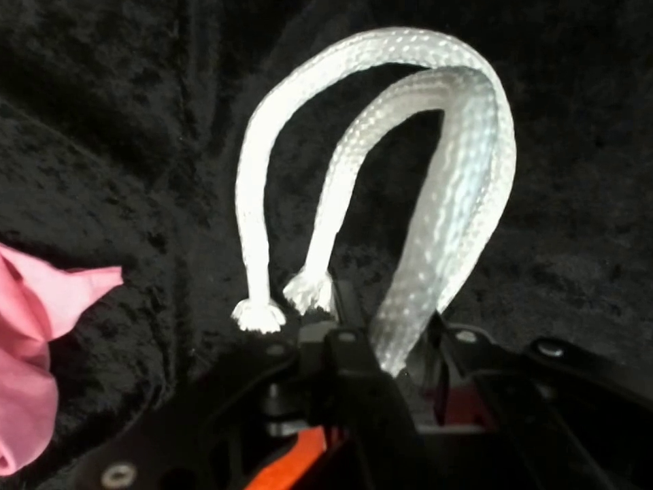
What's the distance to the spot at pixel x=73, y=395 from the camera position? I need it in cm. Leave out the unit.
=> 32.1
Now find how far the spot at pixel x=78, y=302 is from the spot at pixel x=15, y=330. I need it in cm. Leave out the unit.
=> 4.3
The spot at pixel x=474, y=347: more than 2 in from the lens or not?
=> Yes
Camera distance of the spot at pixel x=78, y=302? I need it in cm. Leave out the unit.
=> 26.2
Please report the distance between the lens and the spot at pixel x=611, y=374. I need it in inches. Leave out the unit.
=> 4.6
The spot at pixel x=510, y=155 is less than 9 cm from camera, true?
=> No
